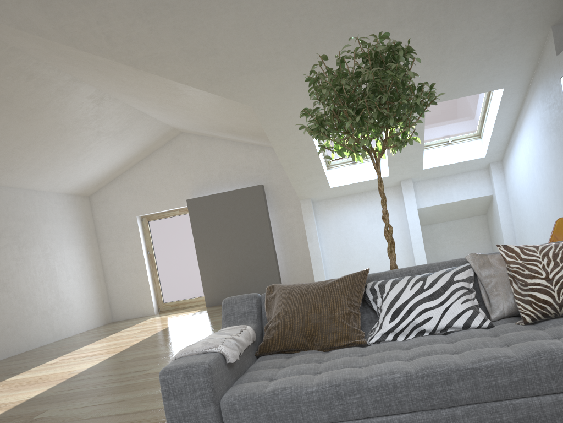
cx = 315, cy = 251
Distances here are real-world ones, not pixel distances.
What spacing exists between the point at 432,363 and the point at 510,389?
0.86ft

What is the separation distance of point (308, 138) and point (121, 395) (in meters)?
4.55

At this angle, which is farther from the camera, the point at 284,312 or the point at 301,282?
the point at 301,282

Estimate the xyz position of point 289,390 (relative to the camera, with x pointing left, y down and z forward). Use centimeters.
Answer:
(9, 49, 172)

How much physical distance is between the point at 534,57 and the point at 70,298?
877 cm

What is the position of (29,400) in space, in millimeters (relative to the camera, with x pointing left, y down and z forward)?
(2478, 1284, 4238)

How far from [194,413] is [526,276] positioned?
4.69 ft

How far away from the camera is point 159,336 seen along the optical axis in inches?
268

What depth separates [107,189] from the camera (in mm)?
10528

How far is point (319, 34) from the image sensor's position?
5299 millimetres

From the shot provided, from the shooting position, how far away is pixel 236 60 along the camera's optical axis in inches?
217

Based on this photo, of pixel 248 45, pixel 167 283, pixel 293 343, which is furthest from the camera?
pixel 167 283

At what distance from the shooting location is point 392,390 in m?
1.67

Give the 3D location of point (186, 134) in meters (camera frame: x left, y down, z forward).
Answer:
(2.70, -2.47, 10.25)

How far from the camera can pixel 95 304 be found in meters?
10.1

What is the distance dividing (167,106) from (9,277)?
12.5ft

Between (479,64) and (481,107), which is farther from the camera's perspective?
(481,107)

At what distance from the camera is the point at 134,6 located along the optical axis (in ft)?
15.4

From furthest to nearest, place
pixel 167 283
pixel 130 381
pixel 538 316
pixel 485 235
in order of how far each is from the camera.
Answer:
pixel 167 283
pixel 485 235
pixel 130 381
pixel 538 316

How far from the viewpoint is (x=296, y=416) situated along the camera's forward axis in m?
1.72

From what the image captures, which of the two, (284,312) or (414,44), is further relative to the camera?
(414,44)

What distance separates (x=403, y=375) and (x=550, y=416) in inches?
19.4

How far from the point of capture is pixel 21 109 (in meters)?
6.60
